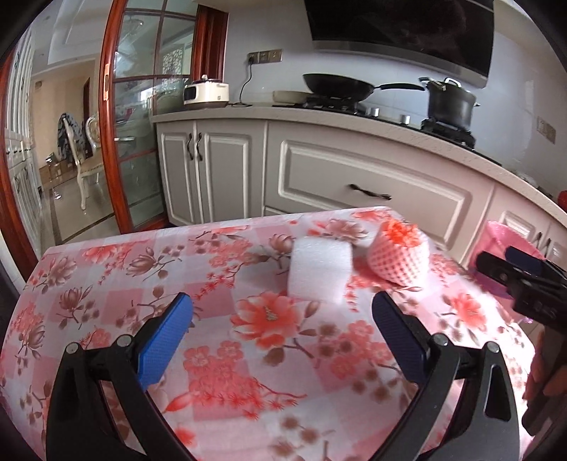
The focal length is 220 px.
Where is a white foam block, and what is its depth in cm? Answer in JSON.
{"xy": [321, 263], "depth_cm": 23.1}
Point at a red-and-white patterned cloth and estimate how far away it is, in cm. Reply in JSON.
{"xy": [310, 383], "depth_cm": 16.1}
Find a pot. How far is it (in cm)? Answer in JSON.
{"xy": [445, 93], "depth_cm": 48.2}
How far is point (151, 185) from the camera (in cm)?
131.6
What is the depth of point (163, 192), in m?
1.201
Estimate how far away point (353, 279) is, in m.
0.282
